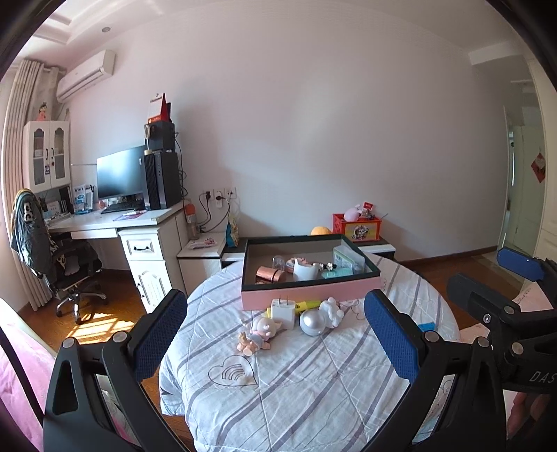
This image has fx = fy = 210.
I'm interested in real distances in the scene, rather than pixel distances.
Distance (the point at (291, 183), the point at (234, 377))	143 cm
depth at the point at (115, 120)	133 cm
distance between the point at (397, 158) and the point at (190, 376)	190 cm
est. distance the point at (115, 120) to the point at (289, 82)	152 cm
nearest to cam (the point at (190, 376)|the point at (291, 183))	the point at (190, 376)
camera-to-point at (234, 377) distance	24 cm
